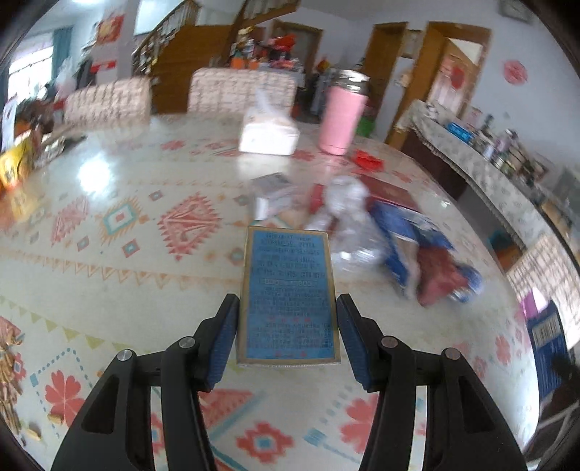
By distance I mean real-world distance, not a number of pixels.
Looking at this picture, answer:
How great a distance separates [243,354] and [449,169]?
169.5cm

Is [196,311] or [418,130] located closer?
[196,311]

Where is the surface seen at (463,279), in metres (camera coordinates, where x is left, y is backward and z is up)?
(-0.204, -0.198, -0.044)

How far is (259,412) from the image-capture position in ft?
0.395

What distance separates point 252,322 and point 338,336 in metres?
0.046

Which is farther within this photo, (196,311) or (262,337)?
(196,311)

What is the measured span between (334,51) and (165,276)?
518.9 centimetres

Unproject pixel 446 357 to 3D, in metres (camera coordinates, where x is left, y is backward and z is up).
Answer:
(-0.060, -0.060, -0.044)

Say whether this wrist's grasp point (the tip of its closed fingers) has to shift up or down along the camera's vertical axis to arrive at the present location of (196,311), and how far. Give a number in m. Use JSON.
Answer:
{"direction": "down", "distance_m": 0.022}

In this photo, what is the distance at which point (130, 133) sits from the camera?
0.380 m

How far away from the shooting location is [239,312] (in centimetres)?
10.9

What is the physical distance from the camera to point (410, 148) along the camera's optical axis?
1.443 meters

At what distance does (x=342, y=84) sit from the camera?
341 mm

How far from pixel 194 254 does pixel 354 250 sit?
0.160 meters

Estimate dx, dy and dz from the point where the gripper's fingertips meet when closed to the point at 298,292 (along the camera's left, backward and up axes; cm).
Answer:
(-0.6, 1.2, 0.7)

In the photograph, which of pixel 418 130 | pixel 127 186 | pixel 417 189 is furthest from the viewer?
pixel 418 130

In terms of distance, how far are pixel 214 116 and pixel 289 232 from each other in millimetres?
534

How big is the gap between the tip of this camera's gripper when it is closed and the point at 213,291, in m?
0.083

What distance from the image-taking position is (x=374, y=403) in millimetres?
134

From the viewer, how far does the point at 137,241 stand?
197mm

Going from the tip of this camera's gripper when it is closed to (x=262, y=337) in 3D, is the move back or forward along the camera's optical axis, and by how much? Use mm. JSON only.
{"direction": "back", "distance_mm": 28}

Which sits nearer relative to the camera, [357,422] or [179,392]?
[179,392]

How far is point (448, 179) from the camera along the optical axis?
1.312 m

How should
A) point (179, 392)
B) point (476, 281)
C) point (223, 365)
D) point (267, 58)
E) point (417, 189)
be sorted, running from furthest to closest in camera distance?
point (267, 58), point (417, 189), point (476, 281), point (223, 365), point (179, 392)

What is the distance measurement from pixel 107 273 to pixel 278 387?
18.6cm

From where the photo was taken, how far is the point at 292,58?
7.456ft

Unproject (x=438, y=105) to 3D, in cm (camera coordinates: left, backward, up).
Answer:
(-119.1, -123.5, 108.1)
